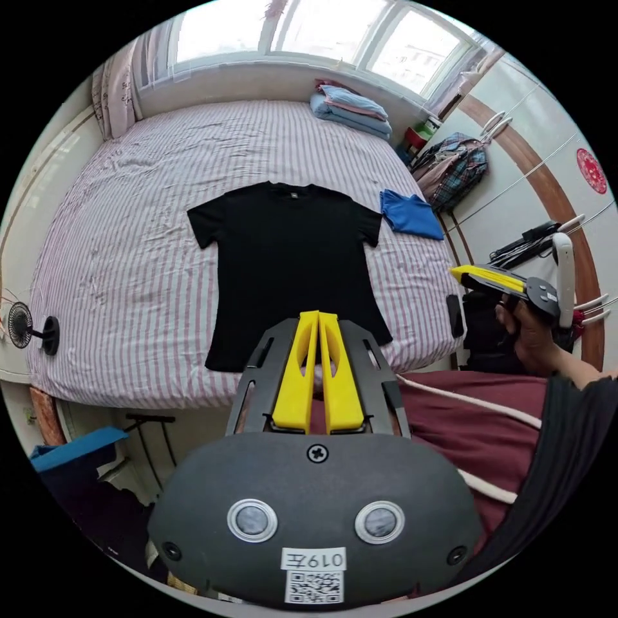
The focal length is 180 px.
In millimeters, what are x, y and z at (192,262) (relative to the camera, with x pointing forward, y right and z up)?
(486, -378, 160)

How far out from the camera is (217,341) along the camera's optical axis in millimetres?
453

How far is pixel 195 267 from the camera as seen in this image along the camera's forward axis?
1.591 ft

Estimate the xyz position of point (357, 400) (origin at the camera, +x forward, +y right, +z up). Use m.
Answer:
(0.068, 0.019, -0.036)

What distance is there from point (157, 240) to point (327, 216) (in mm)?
639

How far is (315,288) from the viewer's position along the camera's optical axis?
550mm

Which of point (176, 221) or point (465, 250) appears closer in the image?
point (176, 221)

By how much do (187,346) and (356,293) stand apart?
0.544 m

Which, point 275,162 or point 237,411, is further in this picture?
point 275,162

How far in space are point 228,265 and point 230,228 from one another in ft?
0.450

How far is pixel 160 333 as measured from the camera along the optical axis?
0.421 m

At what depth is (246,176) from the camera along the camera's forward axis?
595 millimetres

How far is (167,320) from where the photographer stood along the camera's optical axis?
0.437 metres

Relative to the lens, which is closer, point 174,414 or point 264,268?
point 264,268

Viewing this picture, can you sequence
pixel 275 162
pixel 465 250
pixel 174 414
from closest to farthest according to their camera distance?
pixel 275 162 < pixel 174 414 < pixel 465 250

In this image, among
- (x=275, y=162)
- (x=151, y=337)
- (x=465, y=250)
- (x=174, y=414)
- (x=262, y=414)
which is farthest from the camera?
(x=465, y=250)

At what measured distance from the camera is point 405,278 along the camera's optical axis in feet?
2.126

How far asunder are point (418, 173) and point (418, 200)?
2.900 feet

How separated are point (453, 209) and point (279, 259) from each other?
1.681m

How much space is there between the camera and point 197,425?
31.90 inches

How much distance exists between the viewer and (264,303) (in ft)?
1.655

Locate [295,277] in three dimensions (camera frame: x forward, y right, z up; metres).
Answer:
(0.543, -0.050, 0.109)

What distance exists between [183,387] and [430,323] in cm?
88.9
